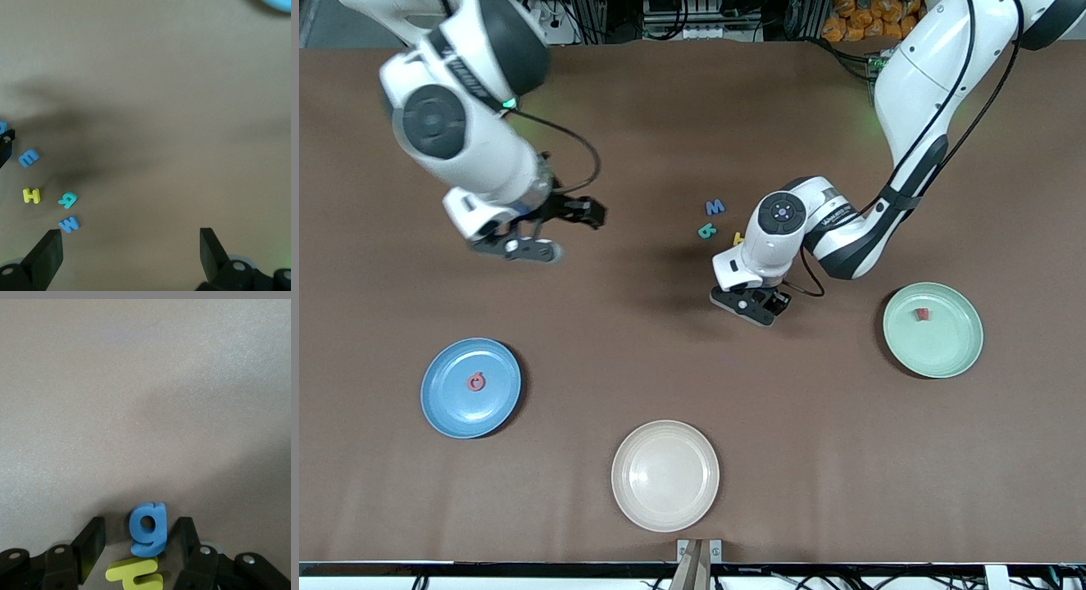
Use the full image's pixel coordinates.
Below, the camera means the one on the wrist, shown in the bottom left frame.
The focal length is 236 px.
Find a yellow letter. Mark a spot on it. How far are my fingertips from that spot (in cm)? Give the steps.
Where the fingertips would meet: pixel (141, 535), depth ≈ 16.4 cm
Yellow letter: pixel (136, 571), depth ≈ 14.7 cm
Forward = object depth - fingertip depth = 14.7 - 16.4 = -1.7 cm
Right of the fingertips ≈ -0.2 cm
Down from the fingertips ≈ 1.6 cm
Distance = √(forward² + right² + down²) = √((-1.7)² + (-0.2)² + 1.6²) = 2.3 cm
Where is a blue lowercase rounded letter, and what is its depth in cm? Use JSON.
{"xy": [148, 529], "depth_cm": 15.1}
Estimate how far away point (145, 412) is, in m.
0.149
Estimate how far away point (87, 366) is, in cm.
14.7
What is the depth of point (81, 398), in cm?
14.8
